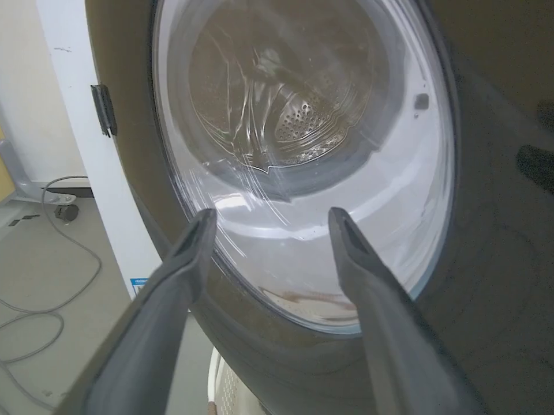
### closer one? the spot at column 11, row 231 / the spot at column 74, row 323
spot at column 74, row 323

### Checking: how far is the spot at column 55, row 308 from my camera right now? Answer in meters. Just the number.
0.637

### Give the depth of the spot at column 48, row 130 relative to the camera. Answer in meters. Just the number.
0.861

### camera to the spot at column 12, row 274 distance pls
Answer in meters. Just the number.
0.713

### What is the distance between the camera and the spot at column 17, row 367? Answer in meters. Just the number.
0.524

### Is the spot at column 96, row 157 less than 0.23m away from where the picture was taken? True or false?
False

